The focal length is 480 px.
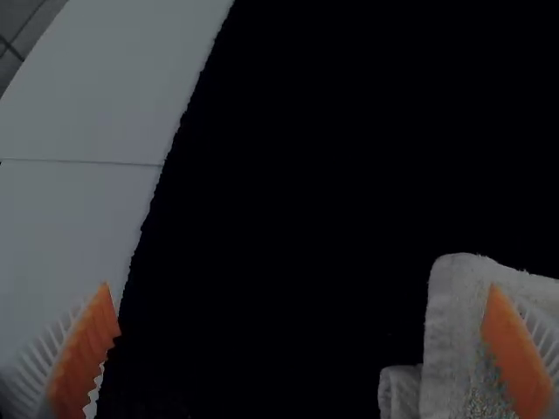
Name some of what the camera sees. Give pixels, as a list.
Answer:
- towel (450,301)

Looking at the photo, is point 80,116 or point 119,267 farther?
point 80,116

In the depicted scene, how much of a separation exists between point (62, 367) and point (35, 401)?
0.041ft

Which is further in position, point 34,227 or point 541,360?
point 34,227

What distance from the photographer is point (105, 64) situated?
342 mm

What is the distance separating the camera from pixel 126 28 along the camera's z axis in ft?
1.201

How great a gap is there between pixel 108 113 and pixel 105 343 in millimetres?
240

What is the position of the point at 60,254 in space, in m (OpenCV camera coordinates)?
(-0.147, 0.022, 0.256)

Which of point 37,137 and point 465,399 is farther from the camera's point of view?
point 37,137

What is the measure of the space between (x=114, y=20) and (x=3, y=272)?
0.827ft

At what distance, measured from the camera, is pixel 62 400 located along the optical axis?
0.086 metres

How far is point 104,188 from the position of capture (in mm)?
278

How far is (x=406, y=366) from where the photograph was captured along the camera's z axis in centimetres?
19.8

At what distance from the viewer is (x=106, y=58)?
345 mm

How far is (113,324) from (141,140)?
19.7 centimetres

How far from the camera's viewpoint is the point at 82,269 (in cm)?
25.0

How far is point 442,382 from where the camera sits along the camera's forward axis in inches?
6.87

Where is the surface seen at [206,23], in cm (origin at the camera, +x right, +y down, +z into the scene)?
(-8.0, -15.9, 35.7)
